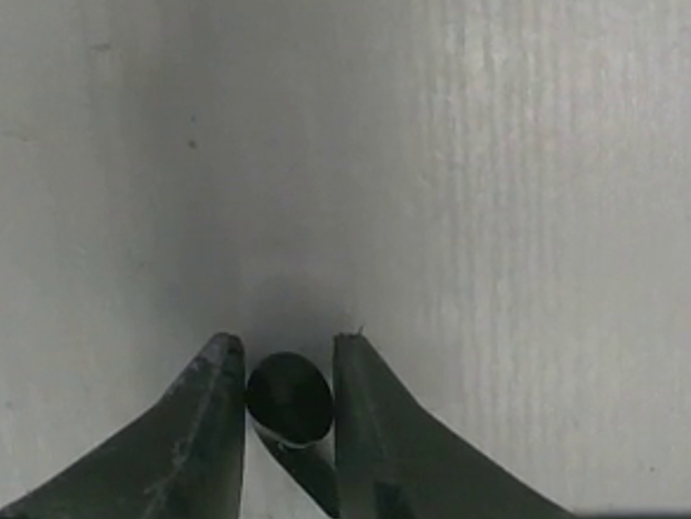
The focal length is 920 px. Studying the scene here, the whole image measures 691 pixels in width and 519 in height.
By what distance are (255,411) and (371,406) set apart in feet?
0.14

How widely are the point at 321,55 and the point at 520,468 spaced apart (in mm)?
79

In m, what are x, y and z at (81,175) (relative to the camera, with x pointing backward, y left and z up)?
(-0.141, 0.041, 0.013)

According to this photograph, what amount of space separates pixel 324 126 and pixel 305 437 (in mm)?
50

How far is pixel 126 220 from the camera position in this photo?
0.14 metres

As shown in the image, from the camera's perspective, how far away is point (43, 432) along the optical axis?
155 millimetres

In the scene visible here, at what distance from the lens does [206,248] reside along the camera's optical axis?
5.73 inches

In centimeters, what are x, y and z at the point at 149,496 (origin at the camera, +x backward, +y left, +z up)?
(-8.2, 1.8, -2.1)

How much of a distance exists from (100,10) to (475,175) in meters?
0.06

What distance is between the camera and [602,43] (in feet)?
0.45

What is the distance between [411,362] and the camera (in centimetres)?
15.4

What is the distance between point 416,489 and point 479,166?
0.228 feet

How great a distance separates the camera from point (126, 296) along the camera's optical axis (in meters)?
0.15

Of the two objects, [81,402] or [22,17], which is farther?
[81,402]

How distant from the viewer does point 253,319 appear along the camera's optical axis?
150mm

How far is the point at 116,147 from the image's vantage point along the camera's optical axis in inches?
5.49

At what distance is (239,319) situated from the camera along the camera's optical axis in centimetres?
15.0

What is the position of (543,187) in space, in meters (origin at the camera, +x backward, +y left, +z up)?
(-0.145, -0.031, 0.011)

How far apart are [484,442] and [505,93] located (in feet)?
0.20
